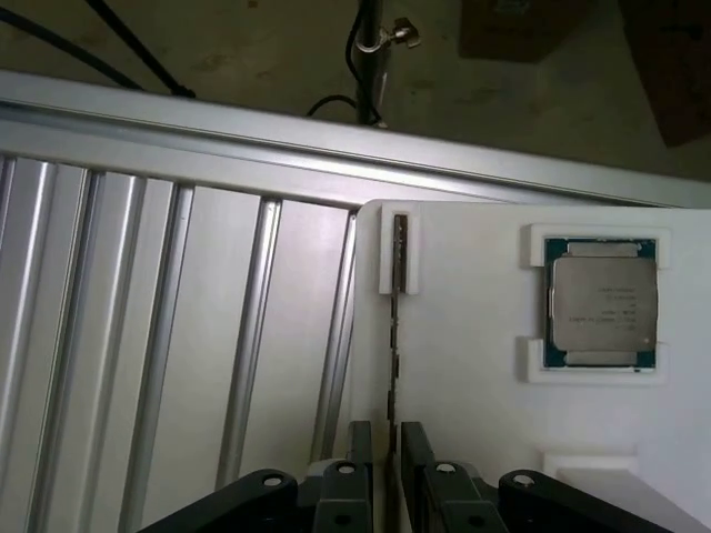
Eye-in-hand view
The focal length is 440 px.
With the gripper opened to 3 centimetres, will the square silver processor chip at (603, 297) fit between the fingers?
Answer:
no
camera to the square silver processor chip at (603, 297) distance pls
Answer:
The distance between the lens and the square silver processor chip at (603, 297) is 17.3 centimetres.
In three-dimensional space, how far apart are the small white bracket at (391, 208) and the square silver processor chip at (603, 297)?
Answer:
The estimated distance from the square silver processor chip at (603, 297) to the small white bracket at (391, 208) is 9.2 centimetres.
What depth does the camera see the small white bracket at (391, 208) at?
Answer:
The small white bracket at (391, 208) has a depth from the camera of 16.4 centimetres.
